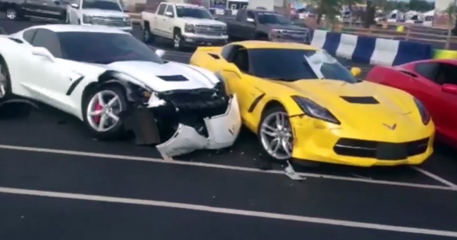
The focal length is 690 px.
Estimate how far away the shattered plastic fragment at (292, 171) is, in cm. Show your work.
Edges: (286, 160), (305, 179)
Physical size ≈ 29.1 cm
Size in pixels = √((305 - 286)² + (179 - 160)²) = 27 px
Distance = focal length · physical size / size in pixels = 690 · 29.1 / 27 = 743.7 cm
